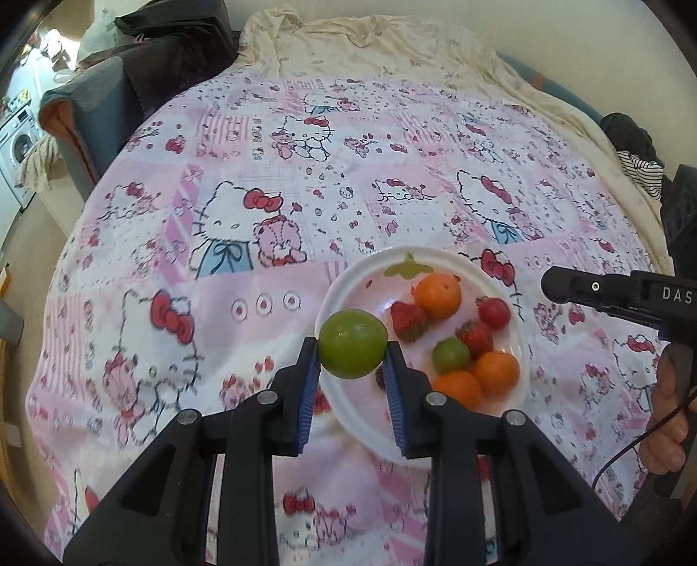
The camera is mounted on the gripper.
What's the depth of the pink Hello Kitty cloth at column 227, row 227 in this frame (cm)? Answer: 24.1 cm
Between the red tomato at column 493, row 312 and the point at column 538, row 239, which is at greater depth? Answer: the point at column 538, row 239
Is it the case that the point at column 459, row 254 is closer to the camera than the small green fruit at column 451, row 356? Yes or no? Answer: no
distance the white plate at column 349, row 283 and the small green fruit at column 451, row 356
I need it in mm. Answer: 105 mm
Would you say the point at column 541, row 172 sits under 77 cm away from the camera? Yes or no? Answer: yes
